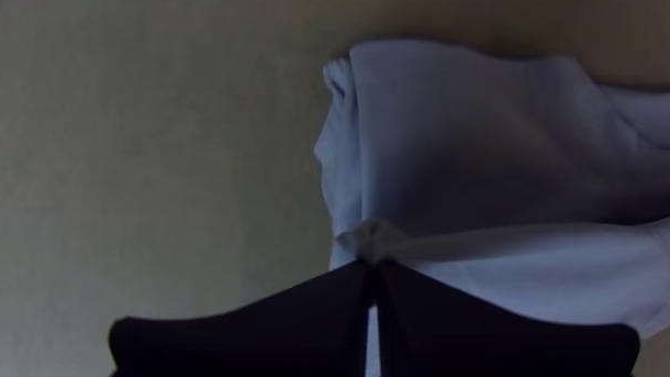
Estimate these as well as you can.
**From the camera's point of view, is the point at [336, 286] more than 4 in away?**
No.

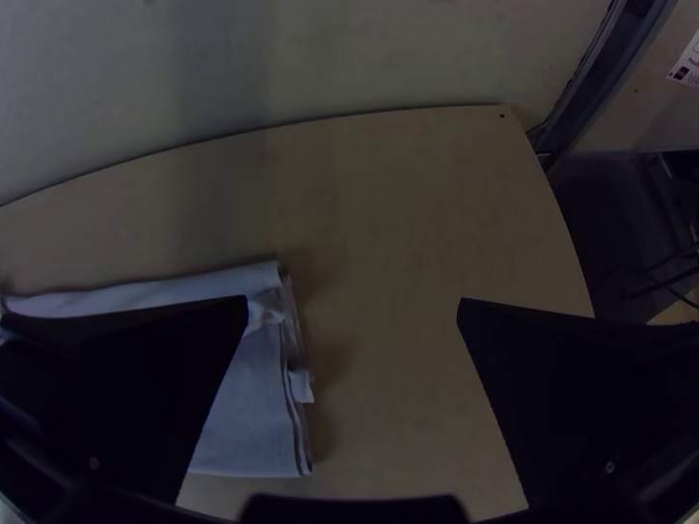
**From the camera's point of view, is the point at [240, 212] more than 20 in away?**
No.

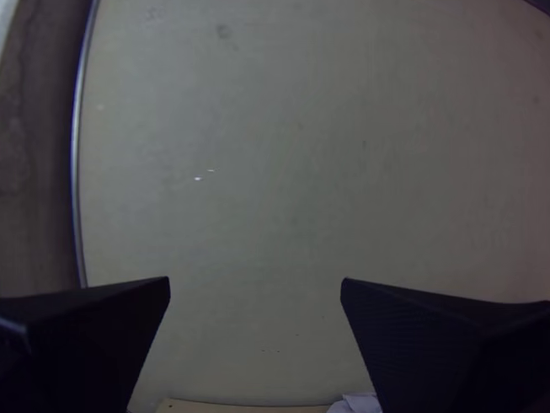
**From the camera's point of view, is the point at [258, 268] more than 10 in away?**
Yes.

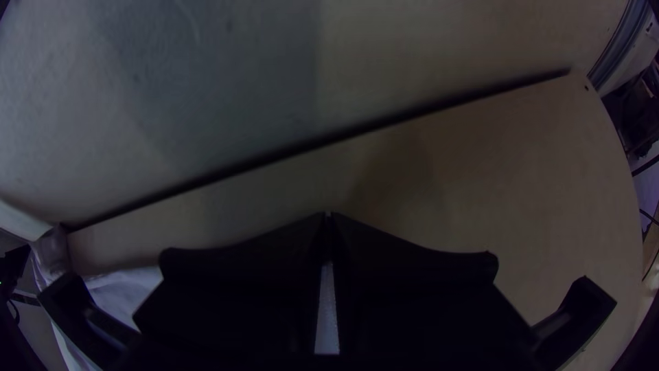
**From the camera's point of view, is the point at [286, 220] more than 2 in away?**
Yes.

